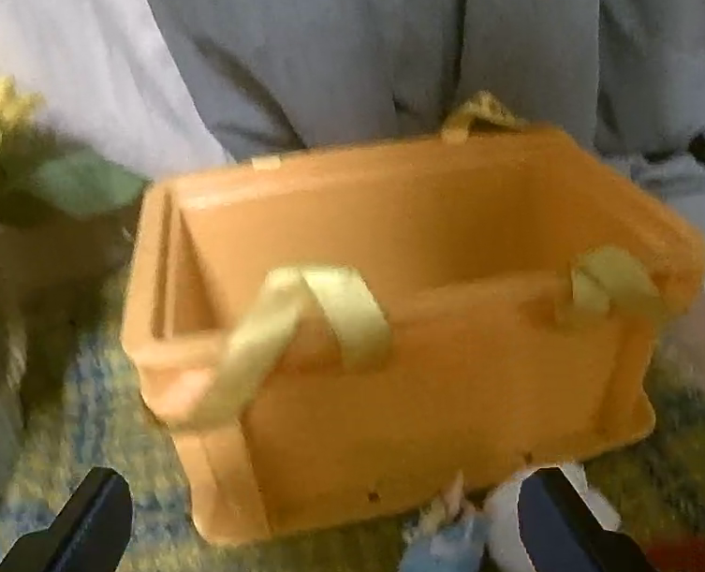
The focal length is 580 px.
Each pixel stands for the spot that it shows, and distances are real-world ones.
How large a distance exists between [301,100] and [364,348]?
23.0cm

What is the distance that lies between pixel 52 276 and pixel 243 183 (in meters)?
0.20

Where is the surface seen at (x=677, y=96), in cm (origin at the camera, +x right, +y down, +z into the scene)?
(28.6, -16.9, 42.9)

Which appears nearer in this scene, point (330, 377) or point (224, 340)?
point (224, 340)

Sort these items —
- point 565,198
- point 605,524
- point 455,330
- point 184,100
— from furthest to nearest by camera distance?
1. point 184,100
2. point 565,198
3. point 605,524
4. point 455,330

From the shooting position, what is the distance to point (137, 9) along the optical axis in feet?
1.28

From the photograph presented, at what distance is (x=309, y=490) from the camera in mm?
293

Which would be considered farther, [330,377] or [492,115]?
[492,115]

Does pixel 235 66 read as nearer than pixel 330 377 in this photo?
No

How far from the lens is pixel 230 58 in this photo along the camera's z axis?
394mm

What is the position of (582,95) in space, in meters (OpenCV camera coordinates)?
(0.184, -0.153, 0.416)

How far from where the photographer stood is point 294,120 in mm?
400

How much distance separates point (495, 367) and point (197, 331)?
164 mm

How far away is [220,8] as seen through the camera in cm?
34.7

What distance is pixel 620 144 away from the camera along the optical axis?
0.51m

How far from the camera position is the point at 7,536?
0.28 metres

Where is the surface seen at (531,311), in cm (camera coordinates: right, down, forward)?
(7.9, 1.0, 24.4)

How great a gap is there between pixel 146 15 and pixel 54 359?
279mm

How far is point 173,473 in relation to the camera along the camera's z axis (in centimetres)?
33.1

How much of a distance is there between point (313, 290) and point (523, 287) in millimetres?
90

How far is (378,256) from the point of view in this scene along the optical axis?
16.20 inches

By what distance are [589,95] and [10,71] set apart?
0.43 metres

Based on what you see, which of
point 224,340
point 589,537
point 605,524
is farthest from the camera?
point 605,524
